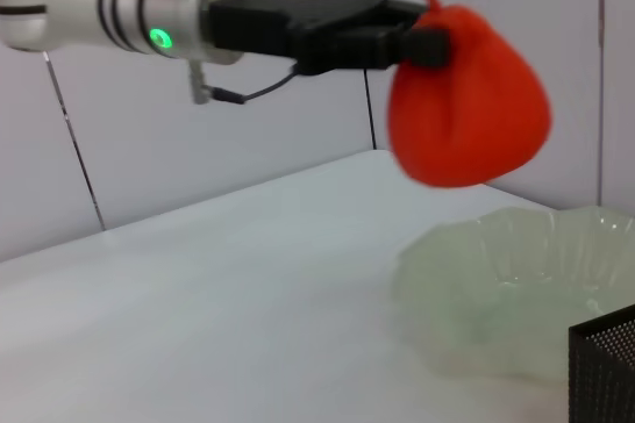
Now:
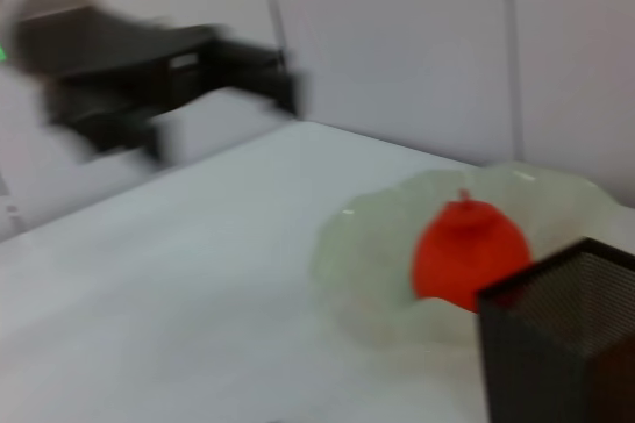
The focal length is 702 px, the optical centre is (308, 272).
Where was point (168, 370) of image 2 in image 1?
[242, 374]
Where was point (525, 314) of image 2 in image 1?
[617, 355]
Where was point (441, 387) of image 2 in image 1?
[515, 420]
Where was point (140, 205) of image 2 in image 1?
[216, 214]
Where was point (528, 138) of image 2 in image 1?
[611, 186]
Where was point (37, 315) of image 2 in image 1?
[116, 310]
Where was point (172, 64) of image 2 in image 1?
moved
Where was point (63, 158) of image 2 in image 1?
[148, 163]
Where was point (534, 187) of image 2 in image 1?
[618, 234]
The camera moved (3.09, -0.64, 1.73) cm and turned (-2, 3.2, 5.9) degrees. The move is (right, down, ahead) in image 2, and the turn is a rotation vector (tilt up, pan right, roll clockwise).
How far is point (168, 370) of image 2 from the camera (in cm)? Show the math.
Same point in image 1: (242, 374)
Lens distortion: small
Corrected for the turn = (242, 374) rotated by (2, -3.2, -5.9) degrees = (212, 358)
Disparity in x = 212 − 168 = 44 px
Pixels from centre = 212 − 308 = -96 px
Depth = (focal length × move right − pixels from centre × move ahead) / disparity = (702 × 3.09 − (-96) × 1.73) / 44 = (2169.18 − (-166.08)) / 44 = 2335.26 / 44 = 53.1 cm
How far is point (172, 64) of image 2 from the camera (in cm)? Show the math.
Same point in image 1: it moved, so can't triangulate
Depth ≈ 38.2 cm
